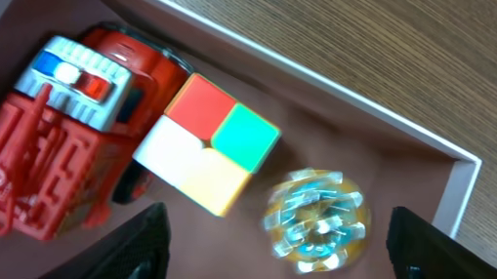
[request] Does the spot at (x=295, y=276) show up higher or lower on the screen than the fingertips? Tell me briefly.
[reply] The spot at (x=295, y=276) is lower in the frame.
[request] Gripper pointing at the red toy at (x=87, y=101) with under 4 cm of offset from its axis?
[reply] No
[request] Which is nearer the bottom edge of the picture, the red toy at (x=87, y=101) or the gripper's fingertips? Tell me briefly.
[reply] The gripper's fingertips are nearer the bottom of the picture than the red toy at (x=87, y=101).
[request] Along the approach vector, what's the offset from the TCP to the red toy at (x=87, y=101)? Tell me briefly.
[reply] About 4.5 cm.
